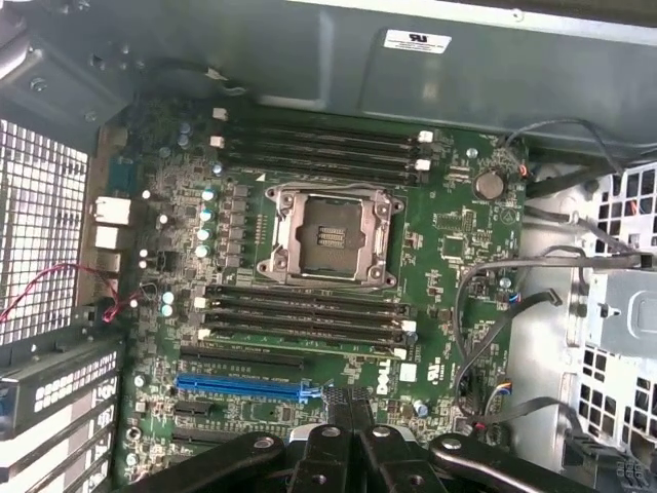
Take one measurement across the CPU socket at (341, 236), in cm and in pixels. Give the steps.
Actual size ≈ 8.3 cm
Edge pixels: (275, 230), (387, 241)
Apparent size = sqrt((387 - 275)^2 + (241 - 230)^2) = 113 px
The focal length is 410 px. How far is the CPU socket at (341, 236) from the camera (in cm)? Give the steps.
Distance = focal length * actual size / apparent size = 410 * 8.3 / 113 = 30.1 cm
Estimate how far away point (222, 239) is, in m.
0.30
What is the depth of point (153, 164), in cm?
30.1
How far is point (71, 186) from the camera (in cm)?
24.9
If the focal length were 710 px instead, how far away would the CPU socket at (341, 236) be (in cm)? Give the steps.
Distance = focal length * actual size / apparent size = 710 * 8.3 / 113 = 52.2 cm
